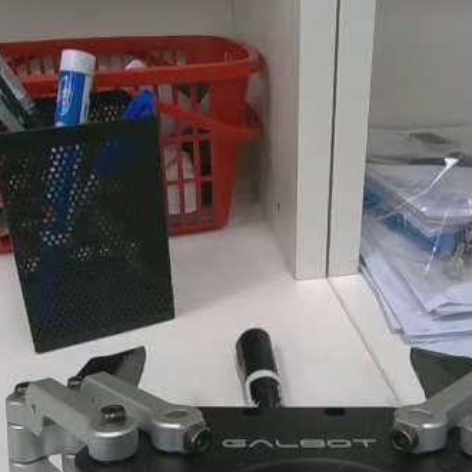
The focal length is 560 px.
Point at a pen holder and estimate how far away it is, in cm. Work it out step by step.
Pixel: (82, 186)
Edges: (12, 234), (163, 203)
Apparent size = √((163 − 12)² + (234 − 203)²) = 154 px
True size ≈ 6.8 cm
Depth = focal length × true size / apparent size = 560 × 6.8 / 154 = 24.7 cm
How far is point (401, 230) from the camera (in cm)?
33.3
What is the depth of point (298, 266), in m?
0.33
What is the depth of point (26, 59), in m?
0.46
